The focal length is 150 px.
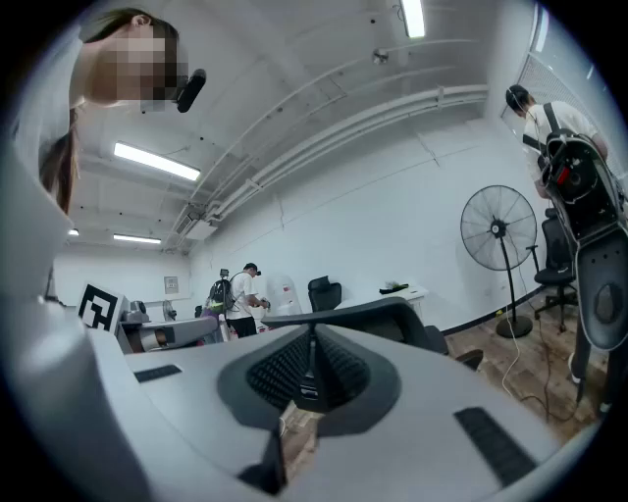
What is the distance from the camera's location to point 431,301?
150.5 centimetres

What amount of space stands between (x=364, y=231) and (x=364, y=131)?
4.706 feet

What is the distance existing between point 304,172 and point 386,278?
2.244m

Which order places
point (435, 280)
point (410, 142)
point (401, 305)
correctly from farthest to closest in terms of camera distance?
point (410, 142) → point (435, 280) → point (401, 305)

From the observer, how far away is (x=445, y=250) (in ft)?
4.857

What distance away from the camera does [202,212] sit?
292.7 cm

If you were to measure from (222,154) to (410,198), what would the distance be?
336.0 centimetres

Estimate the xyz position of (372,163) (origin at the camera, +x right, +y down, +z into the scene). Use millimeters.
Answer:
(871, -1338, 1984)

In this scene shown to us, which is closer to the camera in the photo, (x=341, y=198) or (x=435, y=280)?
(x=435, y=280)

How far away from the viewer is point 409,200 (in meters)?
1.721

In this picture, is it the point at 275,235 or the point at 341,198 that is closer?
the point at 341,198

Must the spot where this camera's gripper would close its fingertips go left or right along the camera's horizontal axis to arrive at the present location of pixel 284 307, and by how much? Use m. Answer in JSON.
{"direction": "left", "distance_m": 0.468}

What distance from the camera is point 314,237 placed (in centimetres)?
227.0

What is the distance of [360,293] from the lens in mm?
1900

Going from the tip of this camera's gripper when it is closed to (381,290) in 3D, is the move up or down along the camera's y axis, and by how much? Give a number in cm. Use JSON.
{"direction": "down", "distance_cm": 40.6}

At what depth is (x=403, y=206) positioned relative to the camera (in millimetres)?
1750

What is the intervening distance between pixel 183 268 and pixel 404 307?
19.967 feet

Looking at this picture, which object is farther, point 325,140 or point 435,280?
point 325,140

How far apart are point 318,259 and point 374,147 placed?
2.011m

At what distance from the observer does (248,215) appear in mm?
3025

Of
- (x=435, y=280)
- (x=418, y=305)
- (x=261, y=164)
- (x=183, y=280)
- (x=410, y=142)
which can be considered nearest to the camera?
(x=418, y=305)

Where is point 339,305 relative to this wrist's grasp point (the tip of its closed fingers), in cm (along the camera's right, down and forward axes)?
(29.2, 61.2, 160.2)

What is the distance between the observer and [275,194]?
274.0cm

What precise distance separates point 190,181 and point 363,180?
3512mm

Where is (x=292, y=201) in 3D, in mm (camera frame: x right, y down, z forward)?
(-402, -876, 2538)

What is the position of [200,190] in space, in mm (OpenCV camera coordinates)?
(-2581, -1349, 2694)

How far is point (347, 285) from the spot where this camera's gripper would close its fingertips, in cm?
197.9
